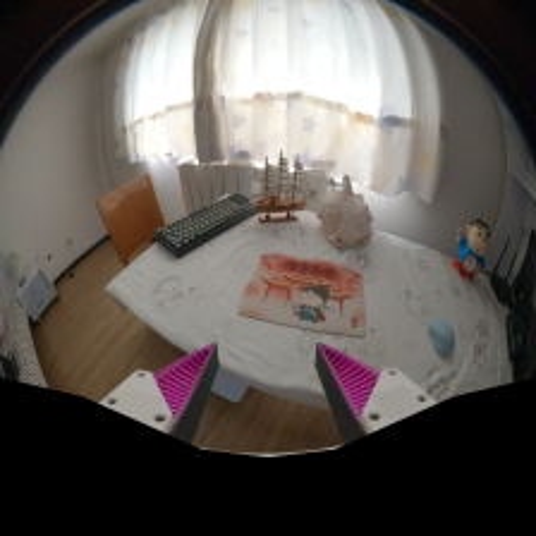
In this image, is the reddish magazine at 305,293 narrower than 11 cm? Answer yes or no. no
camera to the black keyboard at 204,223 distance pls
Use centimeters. 58.7 cm
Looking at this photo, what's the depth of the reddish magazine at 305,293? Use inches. 17.6 in
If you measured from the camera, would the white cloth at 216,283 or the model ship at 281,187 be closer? the white cloth
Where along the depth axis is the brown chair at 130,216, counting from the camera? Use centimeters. 86.1 cm
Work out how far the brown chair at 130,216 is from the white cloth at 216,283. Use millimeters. 760 mm
